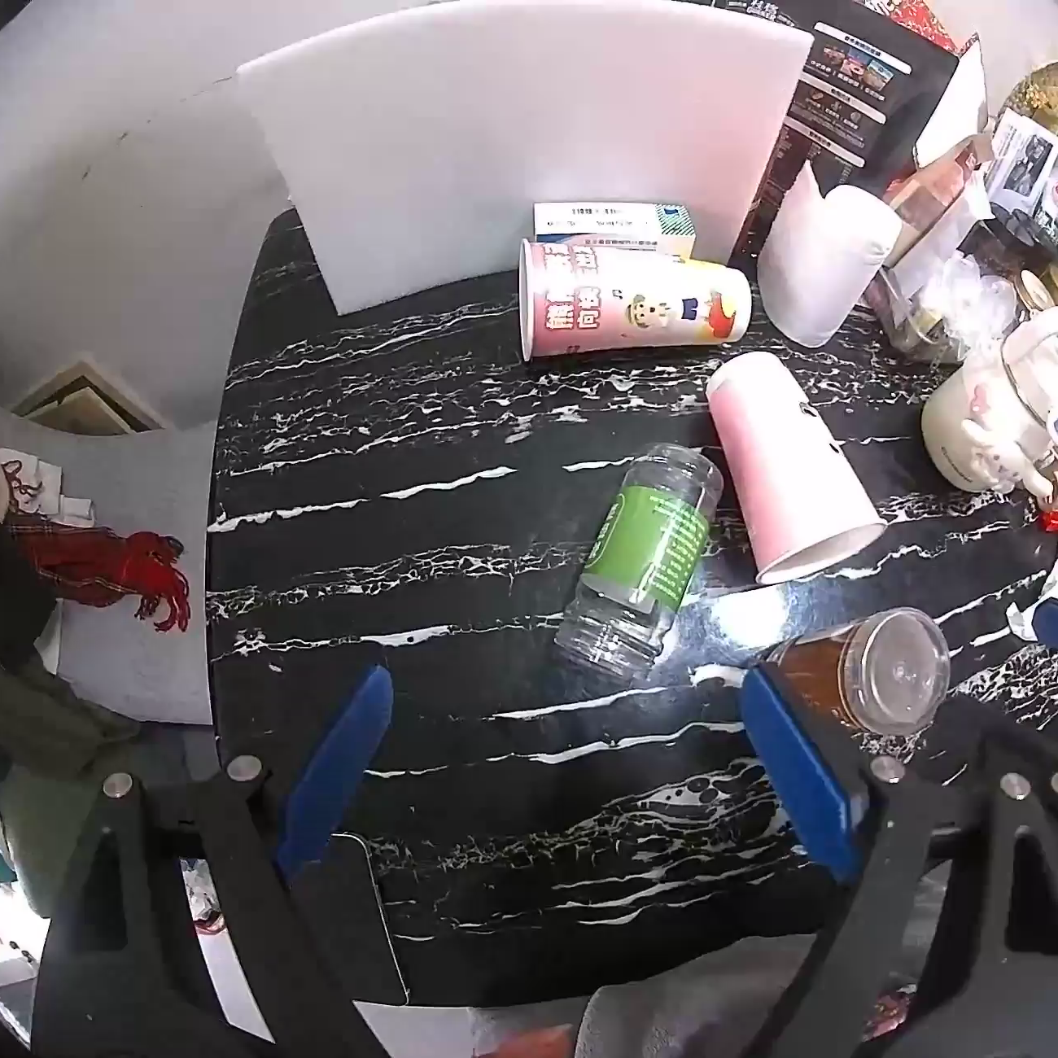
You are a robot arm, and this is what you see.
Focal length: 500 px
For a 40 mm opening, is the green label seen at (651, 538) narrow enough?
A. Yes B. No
B
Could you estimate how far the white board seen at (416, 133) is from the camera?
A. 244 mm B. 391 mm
A
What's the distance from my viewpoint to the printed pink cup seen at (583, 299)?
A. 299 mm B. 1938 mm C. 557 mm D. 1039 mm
A
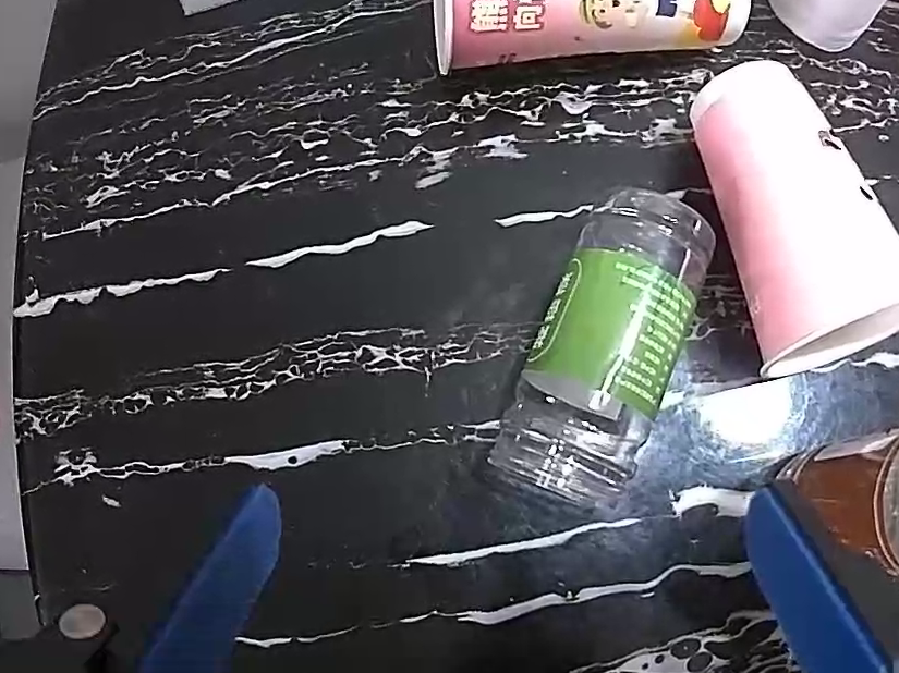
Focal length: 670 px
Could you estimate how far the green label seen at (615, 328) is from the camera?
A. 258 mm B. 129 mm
A
